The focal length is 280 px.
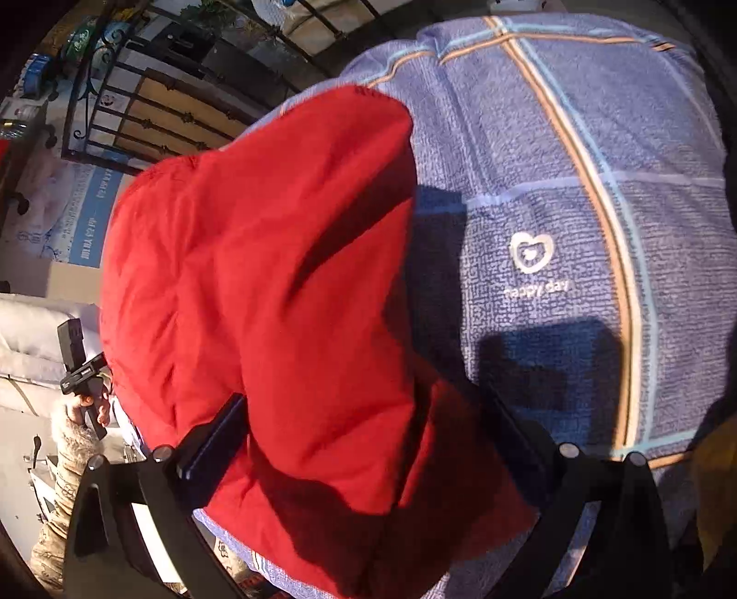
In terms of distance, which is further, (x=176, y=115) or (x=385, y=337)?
(x=176, y=115)

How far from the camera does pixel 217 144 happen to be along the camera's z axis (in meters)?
0.743

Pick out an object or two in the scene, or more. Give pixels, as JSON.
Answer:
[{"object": "white heart logo", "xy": [529, 251]}, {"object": "sheet", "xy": [575, 184]}, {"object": "fuzzy sleeve", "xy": [69, 452]}]

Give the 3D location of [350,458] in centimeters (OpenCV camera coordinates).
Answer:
(-0.5, 4.6, 7.6)

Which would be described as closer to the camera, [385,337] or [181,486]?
[181,486]

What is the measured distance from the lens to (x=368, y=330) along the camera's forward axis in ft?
0.263

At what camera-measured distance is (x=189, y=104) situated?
53.2 cm

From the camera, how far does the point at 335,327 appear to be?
0.263 ft

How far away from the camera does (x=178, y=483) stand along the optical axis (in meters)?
0.049

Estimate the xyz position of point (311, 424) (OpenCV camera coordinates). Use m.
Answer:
(-0.016, 0.035, 0.076)

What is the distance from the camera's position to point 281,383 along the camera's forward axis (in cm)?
7.7

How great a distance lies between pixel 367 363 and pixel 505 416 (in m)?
0.050

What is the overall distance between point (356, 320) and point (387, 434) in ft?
0.115

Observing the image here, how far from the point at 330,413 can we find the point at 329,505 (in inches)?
1.29

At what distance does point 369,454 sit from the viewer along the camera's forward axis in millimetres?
75

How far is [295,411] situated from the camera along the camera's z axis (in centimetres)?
7.6

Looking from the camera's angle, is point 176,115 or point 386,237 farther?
point 176,115
